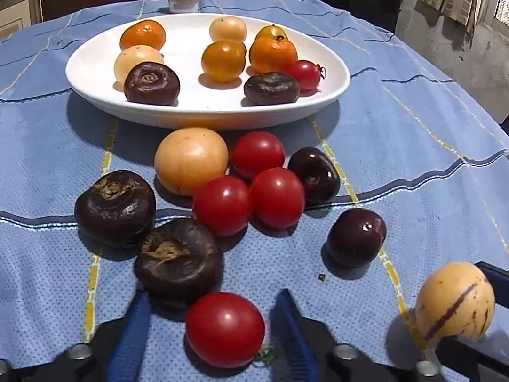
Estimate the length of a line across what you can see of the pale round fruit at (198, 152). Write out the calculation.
Actual size: about 4.2 cm
Opposite edges: (158, 179), (221, 137)
Size in pixels = sqrt((221 - 158)^2 + (179 - 137)^2) = 76 px
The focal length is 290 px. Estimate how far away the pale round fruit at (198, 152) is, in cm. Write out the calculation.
Distance = focal length * actual size / size in pixels = 290 * 4.2 / 76 = 16.0 cm
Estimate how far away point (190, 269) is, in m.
0.115
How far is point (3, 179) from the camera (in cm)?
16.8
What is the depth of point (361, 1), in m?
1.028
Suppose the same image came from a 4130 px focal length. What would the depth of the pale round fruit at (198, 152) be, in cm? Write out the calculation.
Distance = focal length * actual size / size in pixels = 4130 * 4.2 / 76 = 228.2 cm
